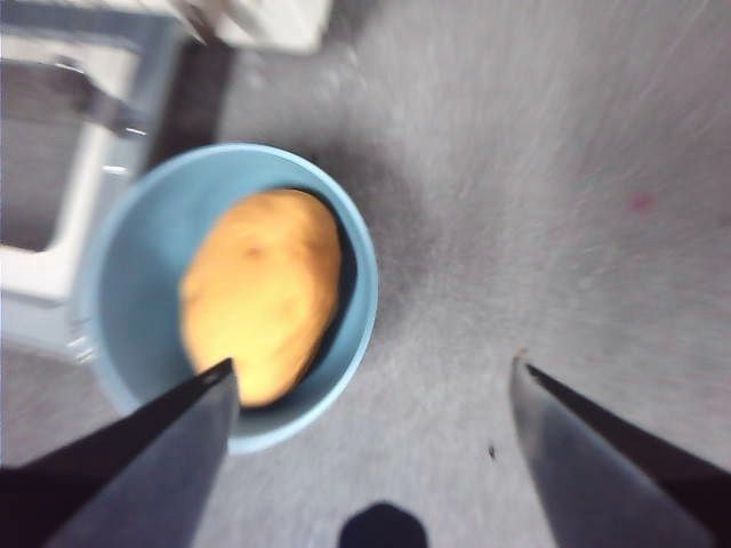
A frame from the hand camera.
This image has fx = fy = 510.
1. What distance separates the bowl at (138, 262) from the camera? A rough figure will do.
9 inches
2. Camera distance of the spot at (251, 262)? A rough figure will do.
8 inches
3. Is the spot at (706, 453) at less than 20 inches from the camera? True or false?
True
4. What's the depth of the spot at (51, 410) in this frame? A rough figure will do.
11 inches
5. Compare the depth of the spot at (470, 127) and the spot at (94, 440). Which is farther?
The spot at (470, 127)
